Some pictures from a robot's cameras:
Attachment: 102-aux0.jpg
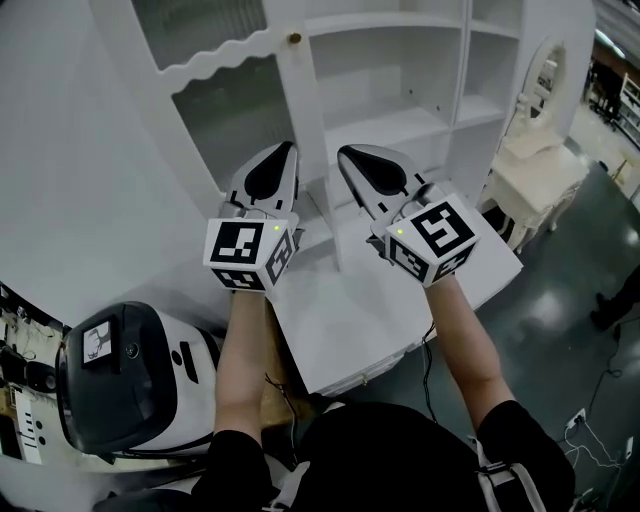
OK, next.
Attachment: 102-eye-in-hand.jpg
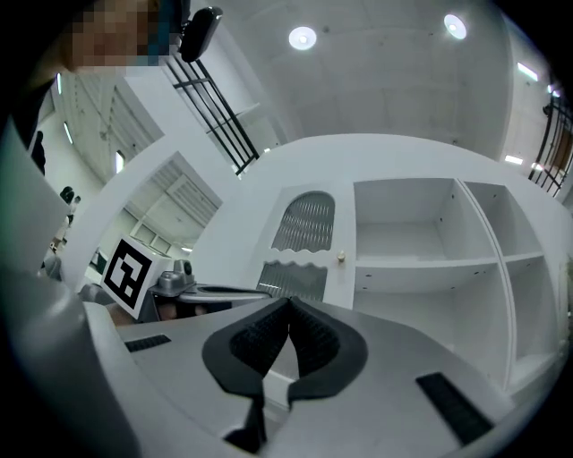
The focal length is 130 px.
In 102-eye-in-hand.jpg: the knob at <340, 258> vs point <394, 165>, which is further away point <394, 165>
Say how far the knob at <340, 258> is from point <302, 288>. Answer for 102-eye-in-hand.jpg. roughly 11.2 cm
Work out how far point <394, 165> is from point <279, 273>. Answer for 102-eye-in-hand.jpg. roughly 109.9 cm
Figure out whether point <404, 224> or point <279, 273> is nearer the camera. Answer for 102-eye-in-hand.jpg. point <279, 273>
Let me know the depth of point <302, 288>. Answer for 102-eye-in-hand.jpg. roughly 30.0 cm
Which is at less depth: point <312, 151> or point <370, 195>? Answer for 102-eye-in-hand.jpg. point <370, 195>
